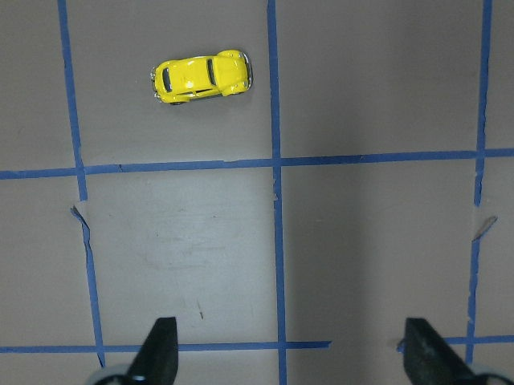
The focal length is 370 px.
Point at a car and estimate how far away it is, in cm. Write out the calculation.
Location: (182, 80)
Opposite edges: (152, 86), (250, 68)
Apparent size = sqrt((250 - 152)**2 + (86 - 68)**2) = 100 px
True size ~ 11.2 cm
Depth = focal length * true size / apparent size = 370 * 11.2 / 100 = 41.4 cm
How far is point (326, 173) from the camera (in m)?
0.44
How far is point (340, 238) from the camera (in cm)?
45.5
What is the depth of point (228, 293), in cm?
47.1
